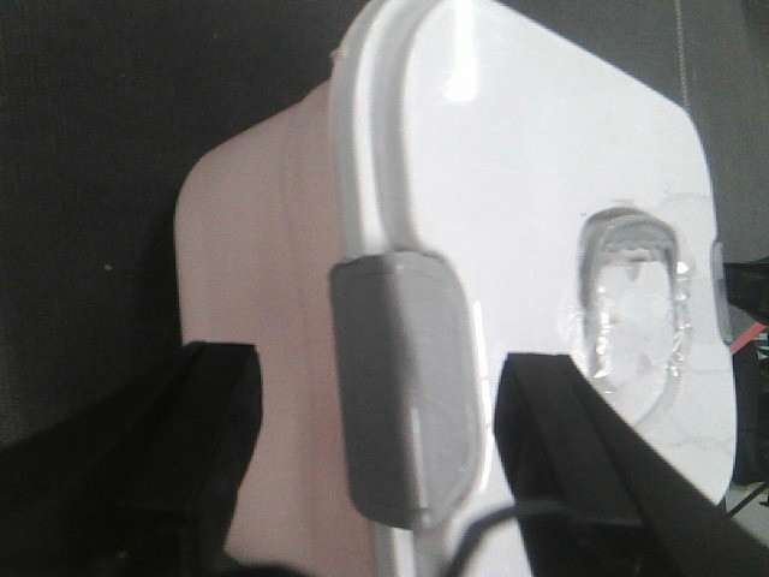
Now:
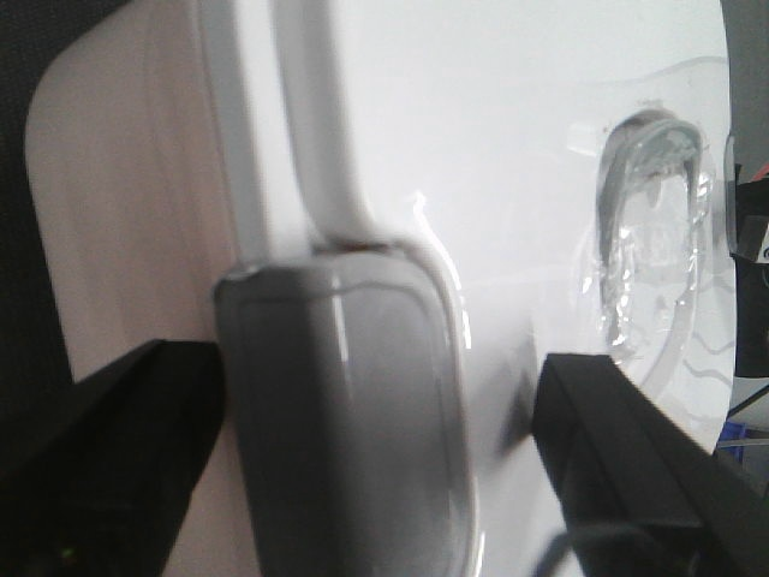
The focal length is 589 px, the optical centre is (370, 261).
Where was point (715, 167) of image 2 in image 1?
[695, 262]
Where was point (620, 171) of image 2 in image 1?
[595, 244]
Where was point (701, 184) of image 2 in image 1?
[681, 272]
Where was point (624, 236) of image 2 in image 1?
[601, 291]
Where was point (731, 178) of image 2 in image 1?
[719, 277]
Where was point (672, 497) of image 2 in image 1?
on the gripper
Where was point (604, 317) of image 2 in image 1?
[587, 348]
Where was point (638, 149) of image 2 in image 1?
[609, 230]
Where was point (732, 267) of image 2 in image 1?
[726, 355]
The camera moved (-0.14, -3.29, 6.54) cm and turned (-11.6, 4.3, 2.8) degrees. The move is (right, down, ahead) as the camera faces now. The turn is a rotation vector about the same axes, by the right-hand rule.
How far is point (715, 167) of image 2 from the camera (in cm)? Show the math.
Same point in image 1: (695, 262)
Lens distortion: small
Corrected for the turn = (695, 262) rotated by (11.6, -4.3, -2.8) degrees = (643, 129)
Parallax in x = 643 - 715 = -72 px
Pixels from centre = 643 - 370 = 273 px
Depth = (focal length * move right - pixels from centre * move ahead) / parallax = (589 * (-0.14) - 273 * 6.54) / (-72) = (-82.46 - 1785.42) / (-72) = -1867.88 / (-72) = 25.9 cm
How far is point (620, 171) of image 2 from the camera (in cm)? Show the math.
Same point in image 1: (595, 244)
Lens distortion: small
Corrected for the turn = (595, 244) rotated by (11.6, -4.3, -2.8) degrees = (547, 114)
Parallax in x = 547 - 620 = -73 px
Pixels from centre = 547 - 370 = 177 px
Depth = (focal length * move right - pixels from centre * move ahead) / parallax = (589 * (-0.14) - 177 * 6.54) / (-73) = (-82.46 - 1157.58) / (-73) = -1240.04 / (-73) = 17.0 cm
